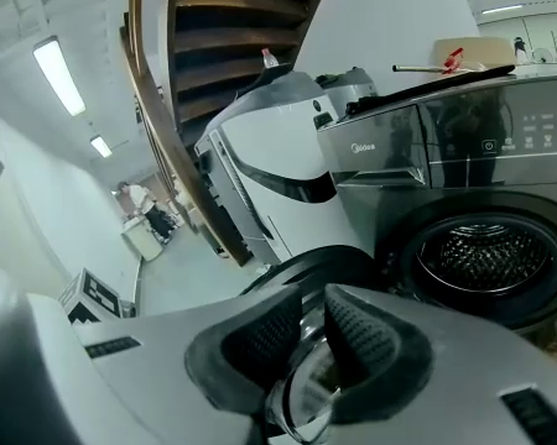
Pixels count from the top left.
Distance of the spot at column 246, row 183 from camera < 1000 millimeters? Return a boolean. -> True
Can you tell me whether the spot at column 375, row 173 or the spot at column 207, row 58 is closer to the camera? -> spot at column 375, row 173
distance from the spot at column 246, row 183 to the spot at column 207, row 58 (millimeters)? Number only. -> 1181
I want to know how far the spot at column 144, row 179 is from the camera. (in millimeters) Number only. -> 4244
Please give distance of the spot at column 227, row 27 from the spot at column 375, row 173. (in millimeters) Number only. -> 1666
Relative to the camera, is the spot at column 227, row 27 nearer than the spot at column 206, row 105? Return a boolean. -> True
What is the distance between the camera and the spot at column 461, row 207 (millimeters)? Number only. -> 226
